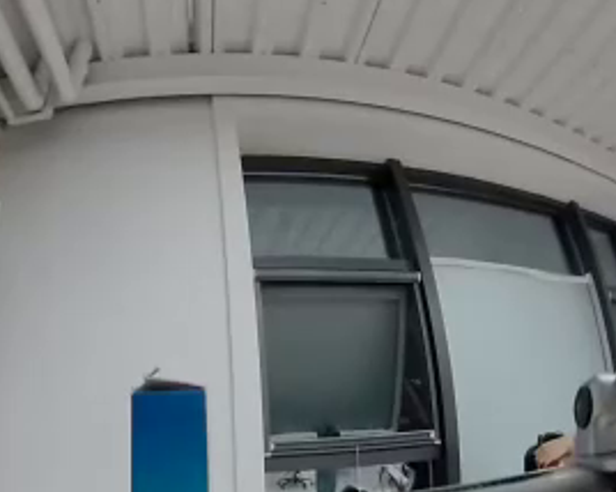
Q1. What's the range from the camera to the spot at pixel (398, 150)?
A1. around 2.28m

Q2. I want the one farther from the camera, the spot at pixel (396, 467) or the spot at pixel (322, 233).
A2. the spot at pixel (322, 233)

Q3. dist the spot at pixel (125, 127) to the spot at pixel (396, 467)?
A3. around 2.11m

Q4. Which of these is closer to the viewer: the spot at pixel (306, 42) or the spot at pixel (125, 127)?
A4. the spot at pixel (125, 127)

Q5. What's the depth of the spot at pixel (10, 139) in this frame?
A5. around 1.40m

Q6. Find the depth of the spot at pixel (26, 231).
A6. around 1.17m

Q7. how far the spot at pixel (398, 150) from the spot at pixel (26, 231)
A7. around 2.08m

